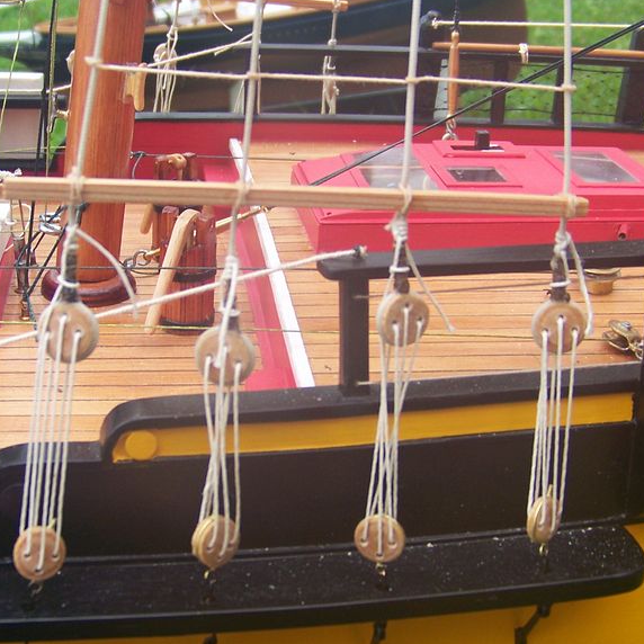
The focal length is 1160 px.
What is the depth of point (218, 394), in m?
0.376
